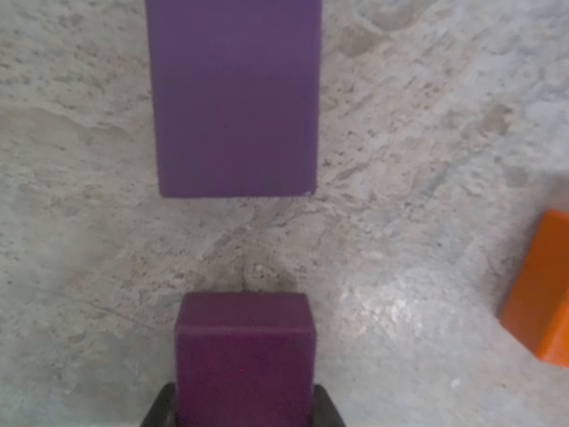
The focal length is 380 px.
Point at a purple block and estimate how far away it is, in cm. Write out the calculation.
Location: (238, 382)
Edge pixels: (176, 399), (311, 399)
Span in the image = 311 - 176 = 135 px
Real span ≈ 2.8 cm
Distance = focal length × real span / span in the image = 380 × 2.8 / 135 = 7.9 cm
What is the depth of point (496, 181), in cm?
8.2
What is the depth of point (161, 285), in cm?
8.7
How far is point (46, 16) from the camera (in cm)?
7.3
